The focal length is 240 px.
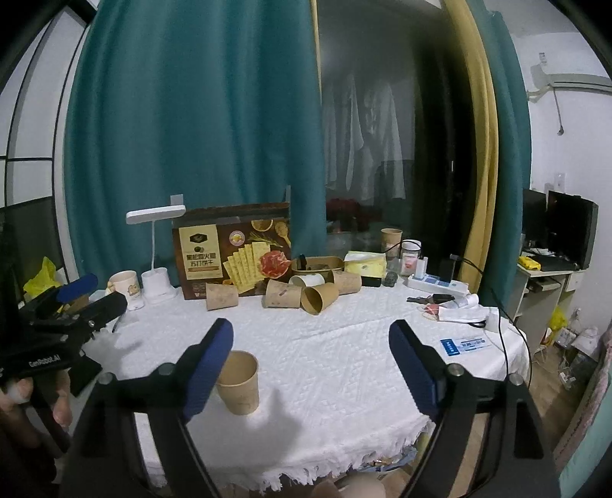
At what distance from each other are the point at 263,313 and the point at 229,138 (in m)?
0.529

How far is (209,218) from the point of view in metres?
0.582

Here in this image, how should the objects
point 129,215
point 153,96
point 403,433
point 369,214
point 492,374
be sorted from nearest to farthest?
1. point 403,433
2. point 492,374
3. point 129,215
4. point 153,96
5. point 369,214

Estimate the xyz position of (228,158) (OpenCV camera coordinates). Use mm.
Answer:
(-251, -304, 650)

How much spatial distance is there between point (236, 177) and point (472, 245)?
1.017 meters

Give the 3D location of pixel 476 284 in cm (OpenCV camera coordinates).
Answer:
(83.2, 13.6, 94.8)

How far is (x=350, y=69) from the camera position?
101.0 centimetres

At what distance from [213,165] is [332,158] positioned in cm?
66.8

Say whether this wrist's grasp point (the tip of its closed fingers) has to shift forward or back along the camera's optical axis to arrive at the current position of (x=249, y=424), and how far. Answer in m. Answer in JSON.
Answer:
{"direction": "forward", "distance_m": 0.143}

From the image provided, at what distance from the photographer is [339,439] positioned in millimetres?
250

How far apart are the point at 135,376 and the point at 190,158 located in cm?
61.1

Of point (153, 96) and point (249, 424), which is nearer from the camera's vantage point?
point (249, 424)

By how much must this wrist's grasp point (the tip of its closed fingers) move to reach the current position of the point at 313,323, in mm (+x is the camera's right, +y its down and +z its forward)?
(9, 119, 408)

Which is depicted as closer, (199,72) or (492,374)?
(492,374)

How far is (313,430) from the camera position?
267 mm

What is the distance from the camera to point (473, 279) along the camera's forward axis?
0.935 metres

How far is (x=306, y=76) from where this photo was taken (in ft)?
1.755

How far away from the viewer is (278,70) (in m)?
0.544

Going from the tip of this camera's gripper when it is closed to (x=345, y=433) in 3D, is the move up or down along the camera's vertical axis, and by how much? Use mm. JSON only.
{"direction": "down", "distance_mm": 212}

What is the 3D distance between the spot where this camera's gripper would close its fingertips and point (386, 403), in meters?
0.287

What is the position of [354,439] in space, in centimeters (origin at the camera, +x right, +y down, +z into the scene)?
(6.1, 25.3, 24.7)

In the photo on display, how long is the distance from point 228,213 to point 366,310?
439mm

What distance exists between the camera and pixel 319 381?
362 millimetres

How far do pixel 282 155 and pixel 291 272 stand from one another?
35.8cm

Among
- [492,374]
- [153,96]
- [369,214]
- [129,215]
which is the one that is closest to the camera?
[492,374]

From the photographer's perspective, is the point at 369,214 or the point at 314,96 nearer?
the point at 314,96

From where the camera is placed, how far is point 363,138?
121.5 centimetres
